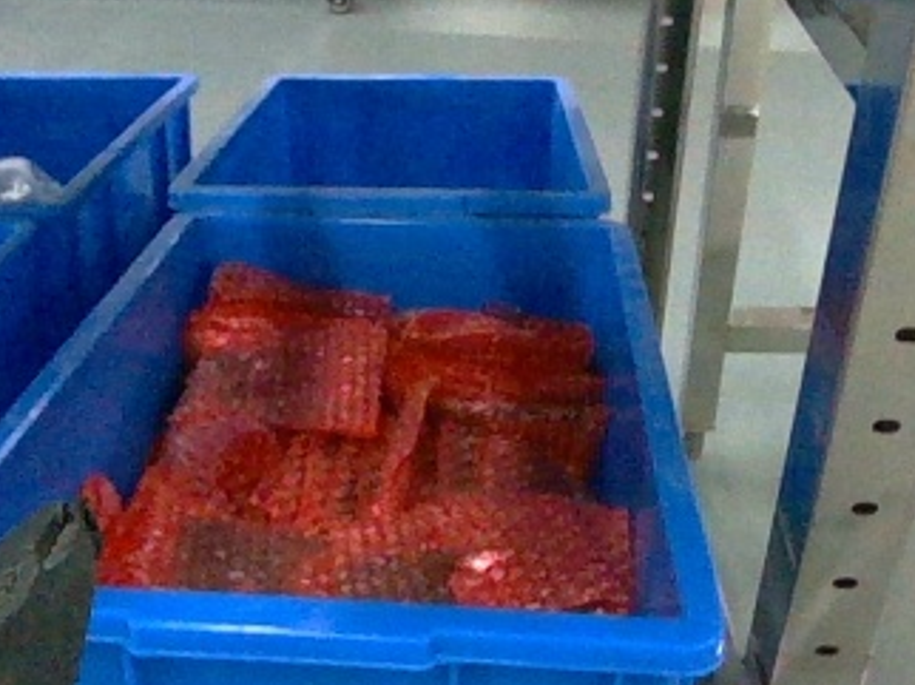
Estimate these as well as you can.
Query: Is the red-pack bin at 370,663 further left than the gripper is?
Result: yes
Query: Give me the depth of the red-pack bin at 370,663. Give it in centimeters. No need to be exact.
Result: 44 centimeters
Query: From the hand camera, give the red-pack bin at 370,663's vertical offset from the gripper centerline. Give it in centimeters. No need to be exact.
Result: down 28 centimeters
